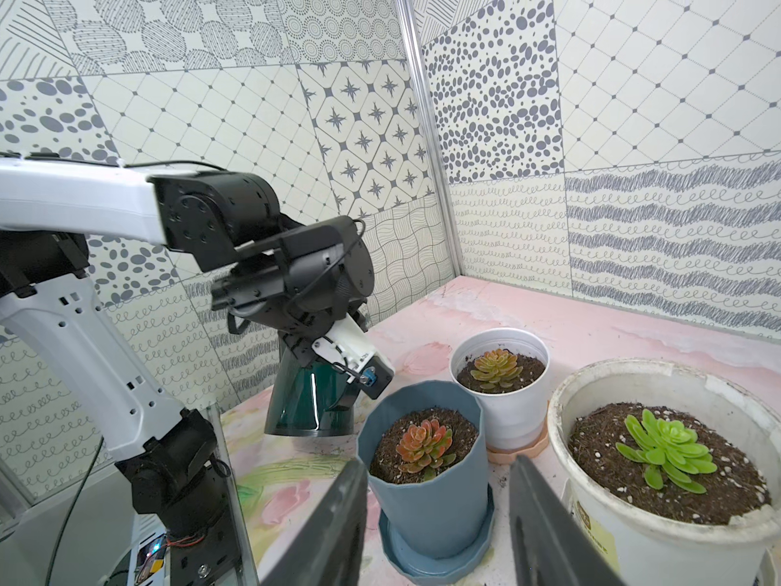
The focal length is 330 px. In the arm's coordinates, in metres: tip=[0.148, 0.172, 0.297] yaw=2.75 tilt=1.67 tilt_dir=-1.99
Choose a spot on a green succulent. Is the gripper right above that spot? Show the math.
Green succulent: at (670, 450)
Where the gripper would land: below the picture
Offset right in the picture ≈ 0.155 m
Offset up in the picture ≈ 0.129 m
Picture right, in the arm's axes = (cos(yaw), sin(yaw)) = (cos(2.75), sin(2.75)) = (-0.924, 0.382)
Picture up, in the arm's axes = (-sin(yaw), cos(yaw)) = (-0.382, -0.924)
Move = offset right × picture right + offset up × picture up = 0.155 × (-0.924, 0.382) + 0.129 × (-0.382, -0.924) = (-0.192, -0.060) m
Target = tip + move = (0.148, 0.172) + (-0.192, -0.060) = (-0.044, 0.112) m
Length of the move = √((-0.192)² + (-0.060)²) = 0.201 m
Lined up (within 0.02 m)? 0.201 ≥ 0.02, so no
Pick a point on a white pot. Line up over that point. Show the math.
White pot: at (658, 550)
Where the gripper would land: below the picture
Offset right in the picture ≈ 0.117 m
Offset up in the picture ≈ 0.081 m
Picture right, in the arm's axes = (cos(yaw), sin(yaw)) = (cos(2.75), sin(2.75)) = (-0.924, 0.382)
Picture up, in the arm's axes = (-sin(yaw), cos(yaw)) = (-0.382, -0.924)
Move = offset right × picture right + offset up × picture up = 0.117 × (-0.924, 0.382) + 0.081 × (-0.382, -0.924) = (-0.139, -0.030) m
Target = tip + move = (0.148, 0.172) + (-0.139, -0.030) = (0.009, 0.142) m
Length of the move = √((-0.139)² + (-0.030)²) = 0.142 m
Lined up to begin with (within 0.02 m)? 0.142 ≥ 0.02, so no
